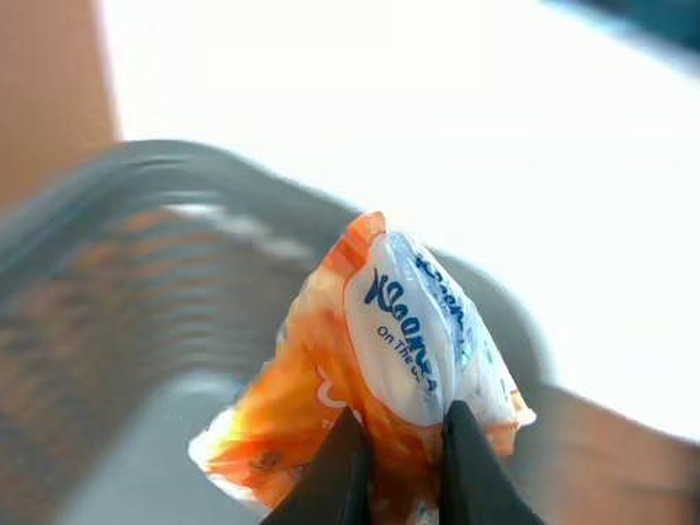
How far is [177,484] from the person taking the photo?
0.411m

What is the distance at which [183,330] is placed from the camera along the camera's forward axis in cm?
41.8

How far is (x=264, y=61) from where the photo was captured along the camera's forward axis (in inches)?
17.76

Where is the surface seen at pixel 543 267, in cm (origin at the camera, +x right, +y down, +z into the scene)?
(20.1, 0.5, 47.4)

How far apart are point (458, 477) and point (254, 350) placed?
0.389 m

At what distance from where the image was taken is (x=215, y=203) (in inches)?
13.12

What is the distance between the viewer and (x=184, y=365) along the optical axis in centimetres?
45.1

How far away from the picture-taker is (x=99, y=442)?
1.278 ft

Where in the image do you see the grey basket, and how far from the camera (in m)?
(57,308), 0.290 m

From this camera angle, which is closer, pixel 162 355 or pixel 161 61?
pixel 162 355

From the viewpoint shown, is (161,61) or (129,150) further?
(161,61)

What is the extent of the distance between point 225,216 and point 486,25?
24.2cm

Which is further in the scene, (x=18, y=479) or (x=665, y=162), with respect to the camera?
(x=665, y=162)

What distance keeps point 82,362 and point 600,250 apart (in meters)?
0.436

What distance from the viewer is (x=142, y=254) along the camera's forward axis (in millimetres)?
344

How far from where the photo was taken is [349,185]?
1.671ft

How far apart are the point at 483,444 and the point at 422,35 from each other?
1.226ft

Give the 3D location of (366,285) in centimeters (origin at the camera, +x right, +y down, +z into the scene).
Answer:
(0.3, 0.4, 8.9)
